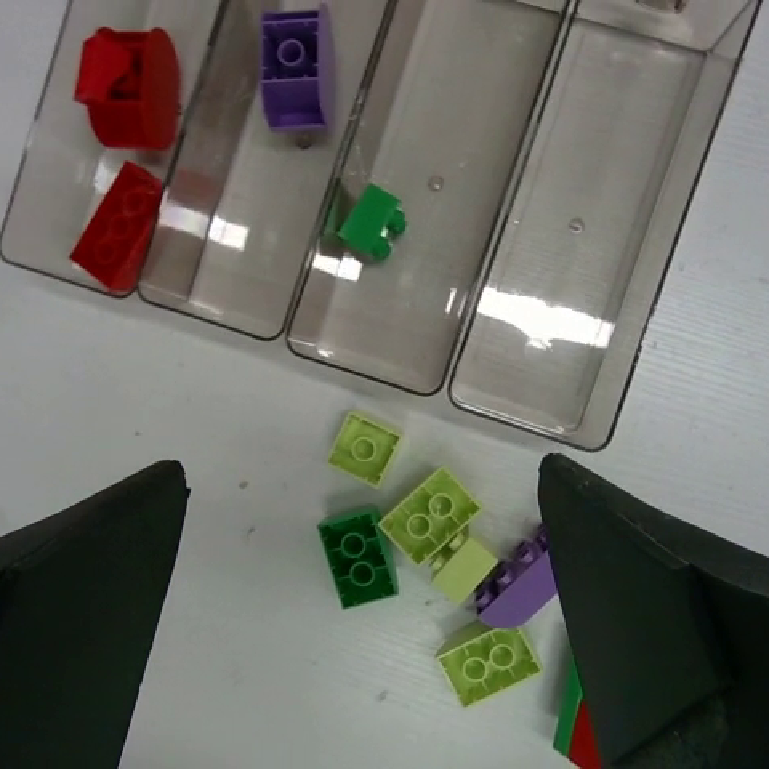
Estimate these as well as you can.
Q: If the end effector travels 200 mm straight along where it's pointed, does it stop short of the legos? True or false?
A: False.
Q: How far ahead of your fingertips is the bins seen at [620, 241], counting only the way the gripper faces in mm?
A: 199 mm.
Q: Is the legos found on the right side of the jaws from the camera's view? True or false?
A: True.
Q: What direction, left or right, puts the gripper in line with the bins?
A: Right.
